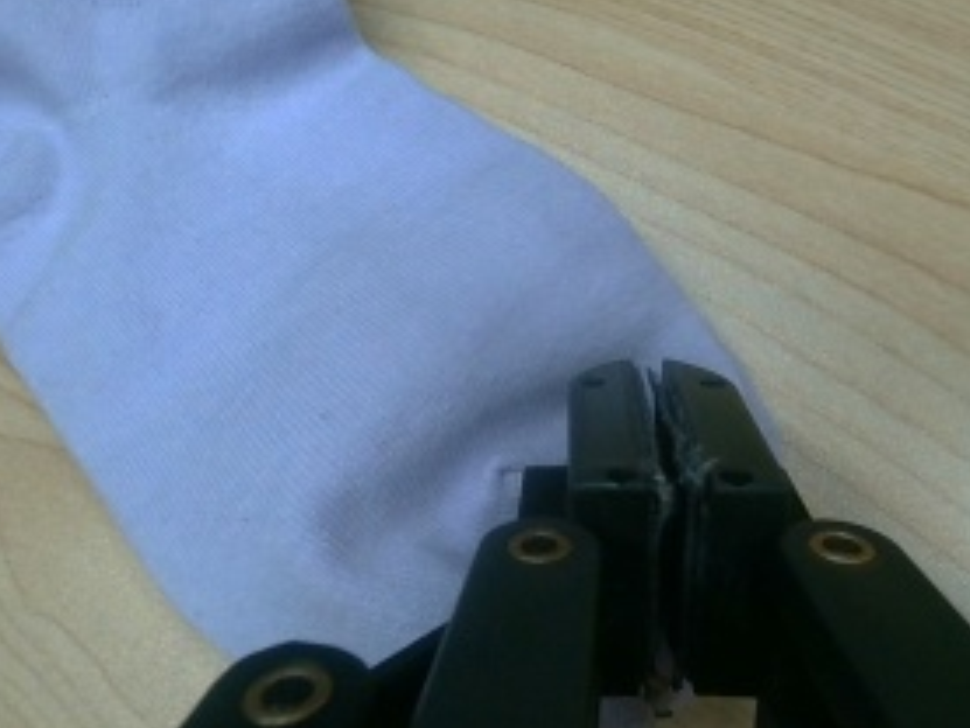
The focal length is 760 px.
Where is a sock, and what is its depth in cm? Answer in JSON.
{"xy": [299, 285], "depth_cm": 10.6}
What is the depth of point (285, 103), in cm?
12.7
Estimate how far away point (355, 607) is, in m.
0.092
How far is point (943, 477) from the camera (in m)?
0.111
